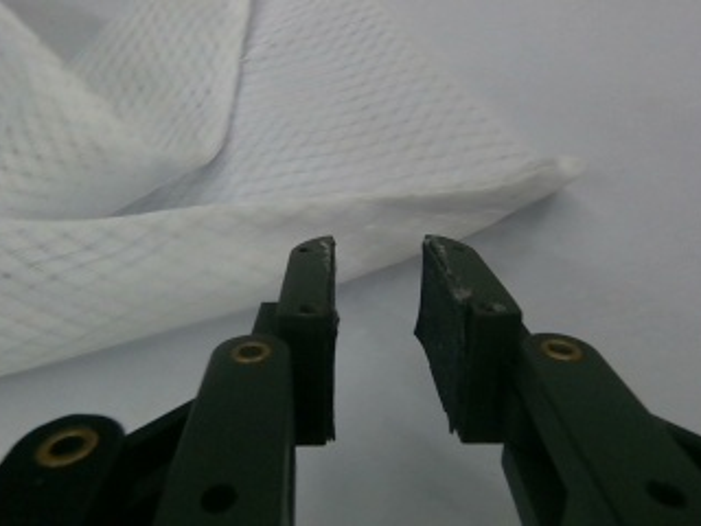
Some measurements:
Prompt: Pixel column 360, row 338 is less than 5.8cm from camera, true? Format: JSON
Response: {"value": false}

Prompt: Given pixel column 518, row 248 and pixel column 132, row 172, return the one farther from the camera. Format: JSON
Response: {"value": "pixel column 132, row 172"}

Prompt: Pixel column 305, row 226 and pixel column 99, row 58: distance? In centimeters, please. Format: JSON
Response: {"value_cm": 17.2}

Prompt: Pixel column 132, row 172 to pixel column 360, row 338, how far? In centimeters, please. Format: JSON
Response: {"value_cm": 10.8}

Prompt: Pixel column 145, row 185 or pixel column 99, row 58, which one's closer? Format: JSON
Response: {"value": "pixel column 145, row 185"}

